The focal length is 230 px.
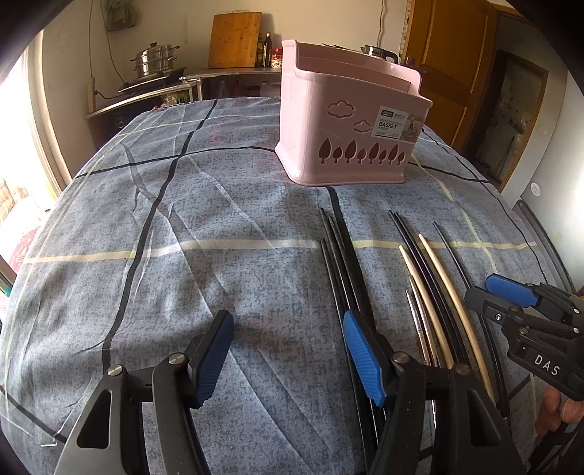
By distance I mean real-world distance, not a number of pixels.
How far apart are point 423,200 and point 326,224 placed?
5.32 inches

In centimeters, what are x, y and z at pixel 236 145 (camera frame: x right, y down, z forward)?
(-6.7, -13.8, 25.2)

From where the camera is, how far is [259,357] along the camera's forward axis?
0.366ft

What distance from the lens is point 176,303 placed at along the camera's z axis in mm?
125

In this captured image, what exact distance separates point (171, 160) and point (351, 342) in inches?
10.50

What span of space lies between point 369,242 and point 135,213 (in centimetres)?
20.8

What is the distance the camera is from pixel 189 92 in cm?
87.0

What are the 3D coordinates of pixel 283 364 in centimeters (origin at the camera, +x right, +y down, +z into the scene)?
(-0.3, 5.8, 11.0)

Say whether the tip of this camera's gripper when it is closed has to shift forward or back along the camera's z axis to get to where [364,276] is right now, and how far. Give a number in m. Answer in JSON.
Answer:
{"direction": "forward", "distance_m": 0.019}

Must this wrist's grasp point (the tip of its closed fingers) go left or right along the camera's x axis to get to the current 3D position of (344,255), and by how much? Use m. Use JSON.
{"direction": "right", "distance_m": 0.040}

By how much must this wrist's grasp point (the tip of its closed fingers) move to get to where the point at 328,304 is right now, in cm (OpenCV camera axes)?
(2.4, -0.5, 0.4)

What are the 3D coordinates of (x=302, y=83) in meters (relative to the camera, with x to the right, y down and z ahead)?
(0.010, -0.140, 0.143)

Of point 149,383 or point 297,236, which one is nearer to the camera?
point 149,383

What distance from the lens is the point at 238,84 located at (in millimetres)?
1107

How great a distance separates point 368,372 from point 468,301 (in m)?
0.13

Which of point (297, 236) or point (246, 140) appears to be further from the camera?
point (246, 140)

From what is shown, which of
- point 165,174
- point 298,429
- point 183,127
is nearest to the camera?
point 298,429

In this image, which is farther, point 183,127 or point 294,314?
point 183,127

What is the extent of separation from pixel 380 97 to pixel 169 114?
429 mm

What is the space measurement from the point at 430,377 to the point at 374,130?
0.674 feet

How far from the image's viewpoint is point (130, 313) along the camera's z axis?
116 mm

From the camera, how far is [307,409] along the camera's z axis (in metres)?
0.10

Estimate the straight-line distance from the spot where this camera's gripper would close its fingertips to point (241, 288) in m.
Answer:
0.03

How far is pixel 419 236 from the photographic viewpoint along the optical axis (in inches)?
7.04

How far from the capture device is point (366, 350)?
0.08 metres

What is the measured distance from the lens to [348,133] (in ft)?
0.59

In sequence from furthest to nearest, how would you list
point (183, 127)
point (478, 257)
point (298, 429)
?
point (183, 127) → point (478, 257) → point (298, 429)
